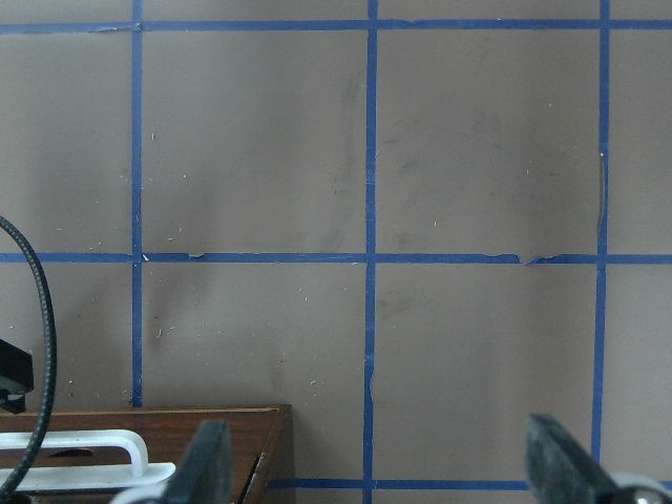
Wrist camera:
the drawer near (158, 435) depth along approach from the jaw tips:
285 mm
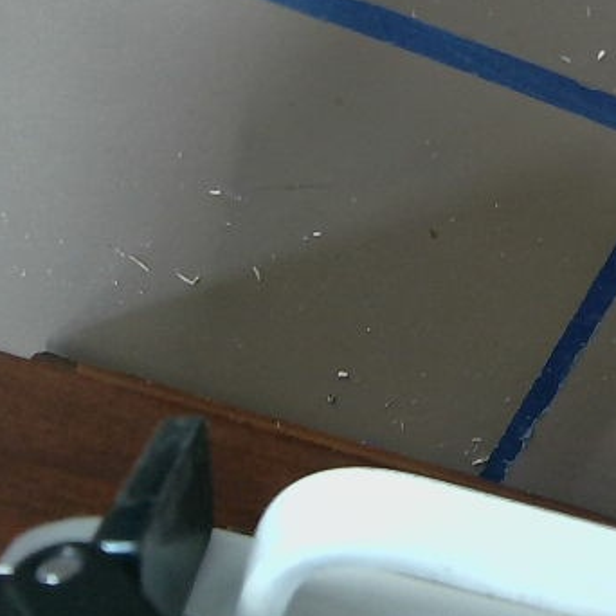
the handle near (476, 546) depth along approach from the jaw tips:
30 mm
